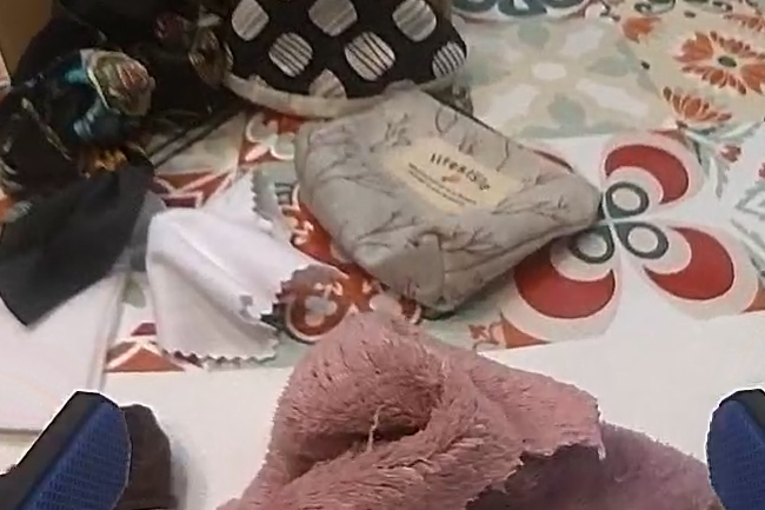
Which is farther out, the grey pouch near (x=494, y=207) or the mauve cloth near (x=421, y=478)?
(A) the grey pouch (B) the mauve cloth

A

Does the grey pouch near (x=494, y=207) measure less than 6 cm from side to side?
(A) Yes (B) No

B

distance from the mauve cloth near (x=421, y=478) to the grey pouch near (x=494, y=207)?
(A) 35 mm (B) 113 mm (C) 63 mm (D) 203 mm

B

